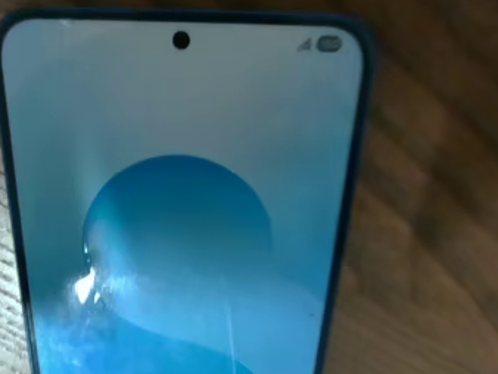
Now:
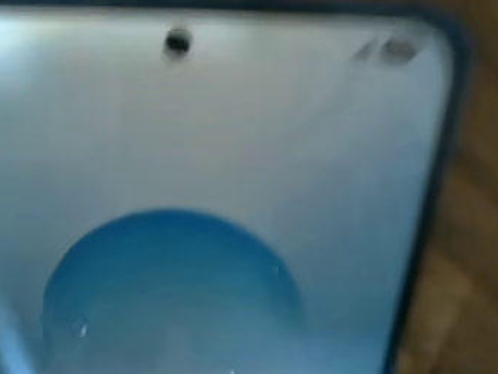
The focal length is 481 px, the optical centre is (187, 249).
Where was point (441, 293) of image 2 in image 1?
[374, 225]
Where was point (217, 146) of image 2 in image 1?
[208, 111]
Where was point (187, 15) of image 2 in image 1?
[187, 23]
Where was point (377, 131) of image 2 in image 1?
[317, 100]
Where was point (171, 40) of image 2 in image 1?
[177, 38]
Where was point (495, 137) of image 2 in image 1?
[405, 107]
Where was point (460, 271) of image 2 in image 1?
[387, 207]
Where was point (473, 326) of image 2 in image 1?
[400, 250]
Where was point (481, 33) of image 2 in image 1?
[389, 33]
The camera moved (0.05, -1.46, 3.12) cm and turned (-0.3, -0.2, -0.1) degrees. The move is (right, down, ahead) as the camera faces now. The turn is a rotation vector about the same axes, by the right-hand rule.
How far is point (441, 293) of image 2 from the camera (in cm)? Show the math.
Match in image 1: (374, 225)
Lens distortion: small
Without the rotation = (374, 225) rotated by (0.3, 0.2, 0.1) degrees = (376, 223)
Shift in y = 223 - 293 = -70 px
Pixels from centre = 223 - 249 = -26 px
Depth = (focal length * move down - pixels from centre * move ahead) / shift = (481 * (-1.46) - (-26) * 3.12) / (-70) = (-702.26 - (-81.12)) / (-70) = -621.14 / (-70) = 8.9 cm
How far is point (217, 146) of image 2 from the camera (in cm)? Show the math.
Match in image 1: (208, 111)
Lens distortion: small
Without the rotation = (208, 111) rotated by (0.3, 0.2, 0.1) degrees = (210, 108)
Shift in y = 108 - 146 = -38 px
Pixels from centre = 108 - 249 = -141 px
Depth = (focal length * move down - pixels from centre * move ahead) / shift = (481 * (-1.46) - (-141) * 3.12) / (-38) = (-702.26 - (-439.92)) / (-38) = -262.34 / (-38) = 6.9 cm
